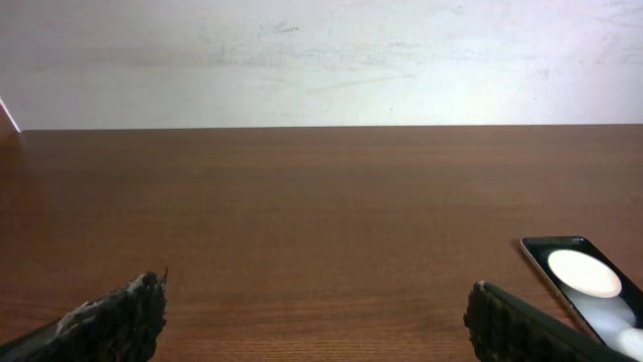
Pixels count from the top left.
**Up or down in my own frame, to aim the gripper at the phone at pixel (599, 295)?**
Down.

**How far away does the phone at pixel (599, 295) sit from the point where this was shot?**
11.2 inches.

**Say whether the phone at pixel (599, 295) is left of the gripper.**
No.

